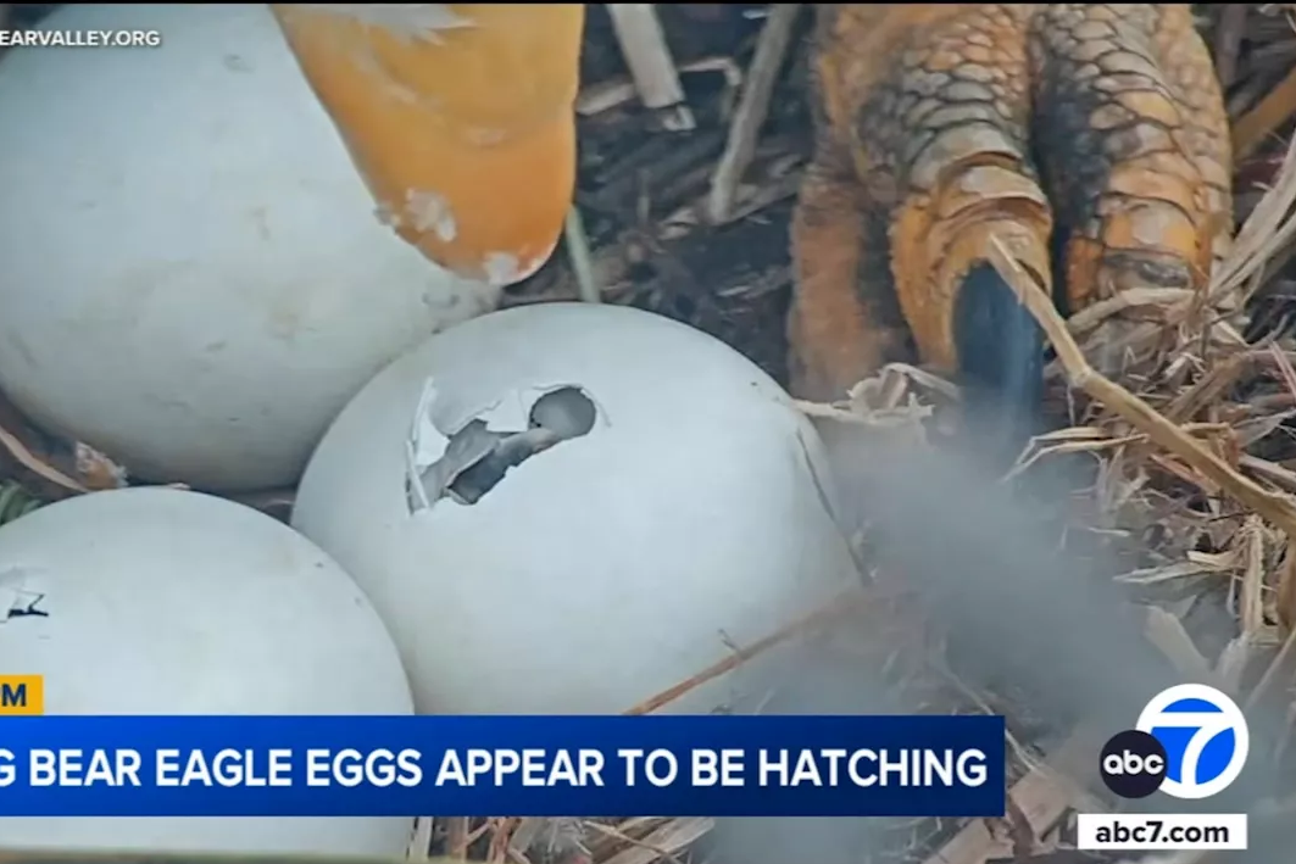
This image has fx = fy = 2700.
### narrower than 30 mm, the cracked eagle egg at (574, 509)?
nope

### So how far is the cracked eagle egg at (574, 509) from the hole in eggshell at (499, 449)?
A straight line from the cracked eagle egg at (574, 509) to the hole in eggshell at (499, 449) would be 10 mm long.

### What's the real length of the hole in eggshell at (499, 449), longest dimension?
The overall length of the hole in eggshell at (499, 449) works out to 22 mm.

### Quick one: depth of the hole in eggshell at (499, 449)?
The camera sees the hole in eggshell at (499, 449) at a depth of 284 mm.

